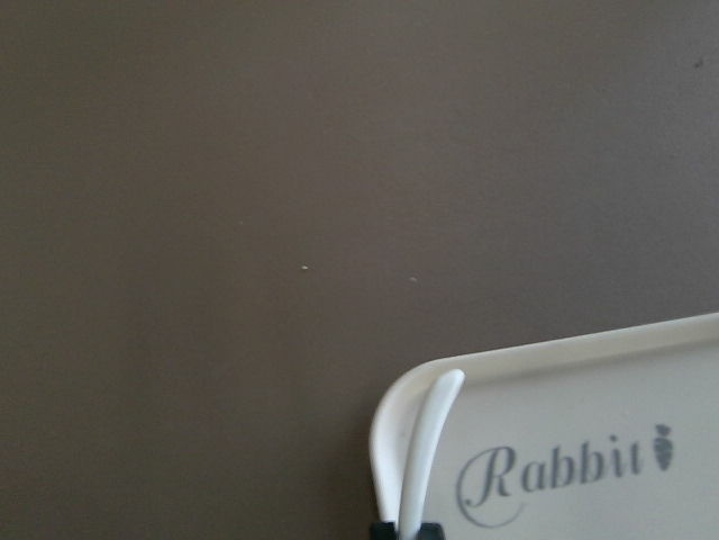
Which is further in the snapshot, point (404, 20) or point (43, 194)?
point (404, 20)

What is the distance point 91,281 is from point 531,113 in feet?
0.803

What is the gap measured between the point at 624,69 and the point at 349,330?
0.689 feet

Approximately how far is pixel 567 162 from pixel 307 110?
0.470ft

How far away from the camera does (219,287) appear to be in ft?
0.827

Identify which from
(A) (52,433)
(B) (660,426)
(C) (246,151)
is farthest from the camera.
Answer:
(C) (246,151)

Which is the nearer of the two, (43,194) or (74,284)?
(74,284)

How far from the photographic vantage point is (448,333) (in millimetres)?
231

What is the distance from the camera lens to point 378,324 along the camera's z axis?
0.236m

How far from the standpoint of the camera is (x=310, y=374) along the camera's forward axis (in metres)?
0.229

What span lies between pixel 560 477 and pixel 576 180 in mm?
141

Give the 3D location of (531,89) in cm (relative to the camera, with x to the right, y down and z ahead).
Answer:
(9.4, -9.8, 28.6)

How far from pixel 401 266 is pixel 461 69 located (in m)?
0.129

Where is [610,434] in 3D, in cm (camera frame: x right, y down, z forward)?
(9.8, 6.6, 20.5)

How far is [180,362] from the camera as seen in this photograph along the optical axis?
0.778ft

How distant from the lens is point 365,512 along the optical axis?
8.01 inches

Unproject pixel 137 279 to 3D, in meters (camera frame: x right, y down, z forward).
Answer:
(-0.111, 0.006, 0.258)

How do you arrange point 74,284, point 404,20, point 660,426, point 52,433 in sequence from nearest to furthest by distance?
point 660,426 < point 52,433 < point 74,284 < point 404,20

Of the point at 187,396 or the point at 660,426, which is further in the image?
the point at 187,396

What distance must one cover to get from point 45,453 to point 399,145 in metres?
0.222

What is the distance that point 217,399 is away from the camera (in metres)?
0.228

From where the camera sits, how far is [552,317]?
0.754 ft

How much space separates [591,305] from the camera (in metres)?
0.231
